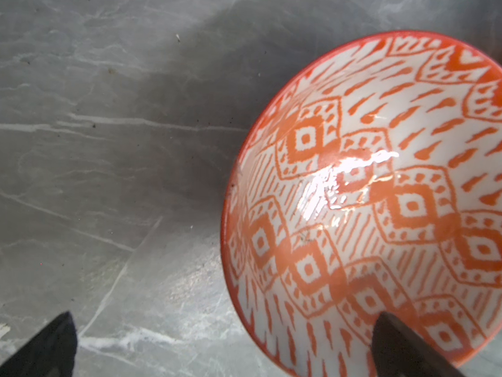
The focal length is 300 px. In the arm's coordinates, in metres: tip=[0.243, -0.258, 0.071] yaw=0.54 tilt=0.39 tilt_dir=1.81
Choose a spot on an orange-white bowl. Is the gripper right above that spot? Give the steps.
Orange-white bowl: pixel (388, 197)
Going straight down, the gripper lands at: (209, 254)
Gap right in the picture: about 0.085 m
Gap up in the picture: about 0.029 m
Picture right, in the arm's axes = (cos(yaw), sin(yaw)) = (cos(0.54), sin(0.54)) = (0.858, 0.514)
Picture up, in the arm's axes = (-sin(yaw), cos(yaw)) = (-0.514, 0.858)
Move = gap right * picture right + gap up * picture up = 0.085 * (0.858, 0.514) + 0.029 * (-0.514, 0.858) = (0.058, 0.069) m
New position = tip + move = (0.243, -0.258) + (0.058, 0.069) = (0.301, -0.189) m
Length of the move = sqrt(0.058^2 + 0.069^2) = 0.090 m
Lined up (within 0.02 m)? 0.090 >= 0.02, so no
